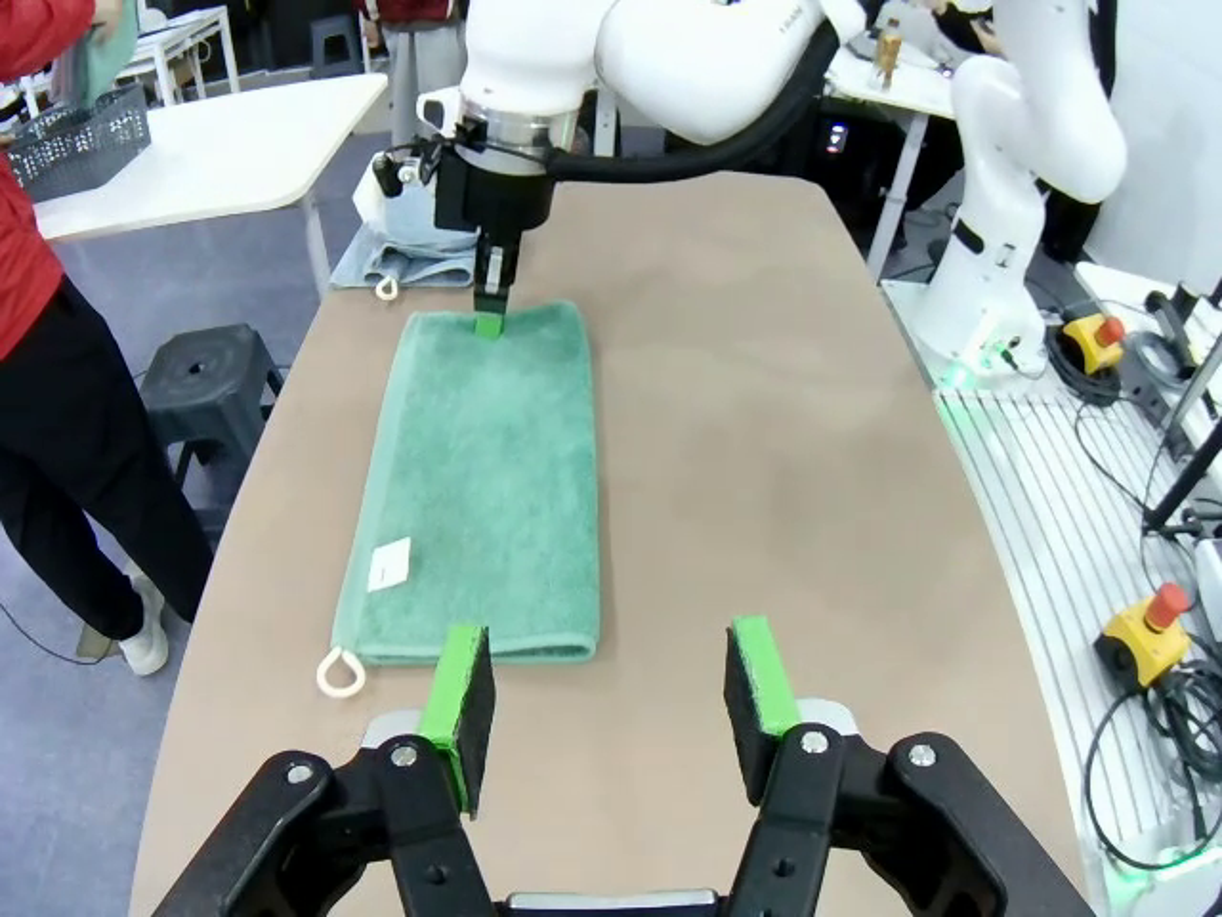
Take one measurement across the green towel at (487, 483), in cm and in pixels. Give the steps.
Actual size: about 17.3 cm
Edges: (367, 486), (594, 482)
Apparent size = sqrt((594 - 367)^2 + (486 - 482)^2) = 227 px
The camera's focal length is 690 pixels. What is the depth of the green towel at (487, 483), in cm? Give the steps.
Distance = focal length * actual size / apparent size = 690 * 17.3 / 227 = 52.6 cm
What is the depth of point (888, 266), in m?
2.34
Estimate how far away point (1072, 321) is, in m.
0.91
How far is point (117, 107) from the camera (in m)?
0.90
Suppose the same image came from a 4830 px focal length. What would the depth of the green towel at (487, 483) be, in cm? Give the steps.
Distance = focal length * actual size / apparent size = 4830 * 17.3 / 227 = 368.1 cm
